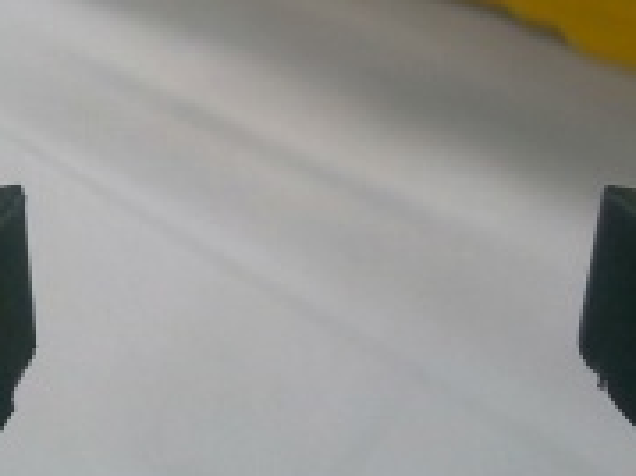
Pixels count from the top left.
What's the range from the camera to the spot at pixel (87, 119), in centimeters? around 28.9 cm
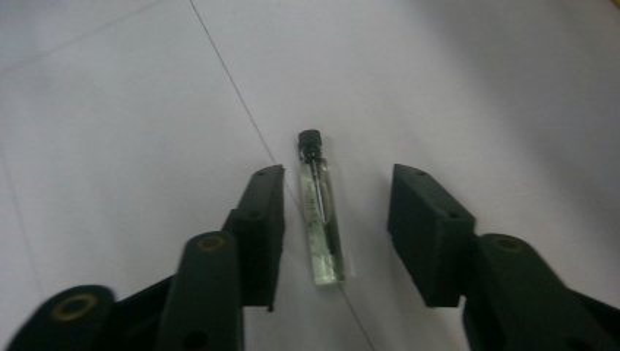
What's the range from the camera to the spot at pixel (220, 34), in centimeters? around 13.2 cm
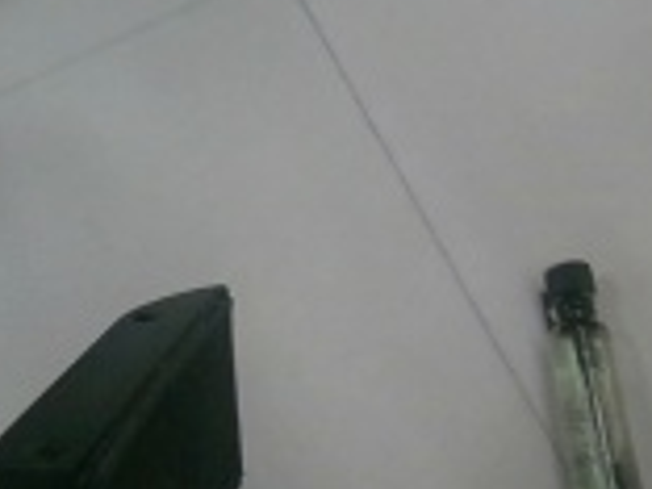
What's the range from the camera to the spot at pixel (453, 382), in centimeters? around 14.8 cm
